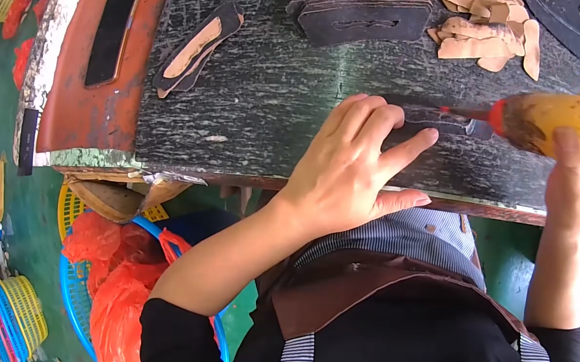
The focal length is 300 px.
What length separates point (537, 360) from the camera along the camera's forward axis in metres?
0.131

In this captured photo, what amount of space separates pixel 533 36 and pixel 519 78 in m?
0.067

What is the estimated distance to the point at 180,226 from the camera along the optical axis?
1.225m

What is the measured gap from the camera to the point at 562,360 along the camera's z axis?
154 mm

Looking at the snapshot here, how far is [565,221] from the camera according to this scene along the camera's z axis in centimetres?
14.4

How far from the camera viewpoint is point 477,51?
246 mm

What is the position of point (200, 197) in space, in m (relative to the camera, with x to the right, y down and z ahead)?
(-0.352, 0.055, 1.141)

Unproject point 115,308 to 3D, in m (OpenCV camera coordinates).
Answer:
(-0.397, 0.248, 0.531)

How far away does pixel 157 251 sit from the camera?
61.6 centimetres

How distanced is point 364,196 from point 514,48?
0.236 metres

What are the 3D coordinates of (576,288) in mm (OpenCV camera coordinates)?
(274, 96, 177)

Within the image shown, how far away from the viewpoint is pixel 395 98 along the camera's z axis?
0.271 metres

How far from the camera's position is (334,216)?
0.258m

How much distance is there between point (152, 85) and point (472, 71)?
0.351 m

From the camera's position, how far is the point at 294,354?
0.646ft

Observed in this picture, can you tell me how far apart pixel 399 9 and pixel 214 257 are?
0.977 feet

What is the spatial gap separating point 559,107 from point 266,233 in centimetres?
24.8
